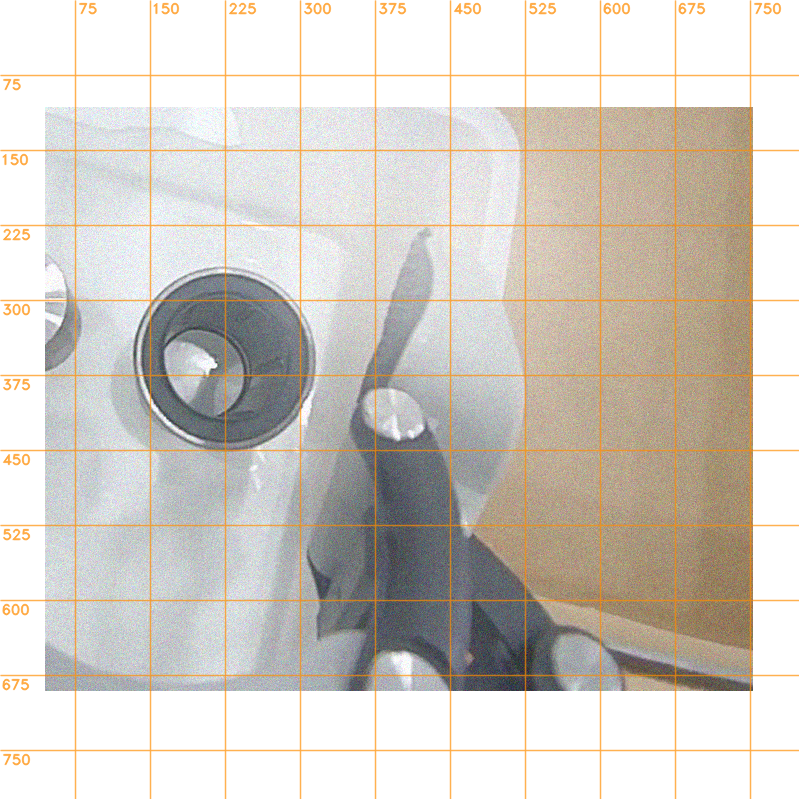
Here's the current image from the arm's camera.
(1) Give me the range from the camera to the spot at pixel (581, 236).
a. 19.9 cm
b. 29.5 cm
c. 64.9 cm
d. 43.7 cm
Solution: b.
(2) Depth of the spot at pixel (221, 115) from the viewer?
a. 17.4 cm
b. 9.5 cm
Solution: a.
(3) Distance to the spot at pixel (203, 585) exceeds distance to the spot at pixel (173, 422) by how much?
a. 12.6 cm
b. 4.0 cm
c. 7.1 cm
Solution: c.
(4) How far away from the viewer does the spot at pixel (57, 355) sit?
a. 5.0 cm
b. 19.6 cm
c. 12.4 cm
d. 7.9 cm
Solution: b.
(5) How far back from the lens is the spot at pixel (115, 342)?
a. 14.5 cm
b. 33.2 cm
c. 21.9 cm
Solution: c.
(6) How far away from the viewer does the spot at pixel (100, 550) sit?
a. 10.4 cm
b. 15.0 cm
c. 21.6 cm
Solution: c.
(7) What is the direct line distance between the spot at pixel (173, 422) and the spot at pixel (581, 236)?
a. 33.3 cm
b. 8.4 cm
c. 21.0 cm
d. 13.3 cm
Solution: c.
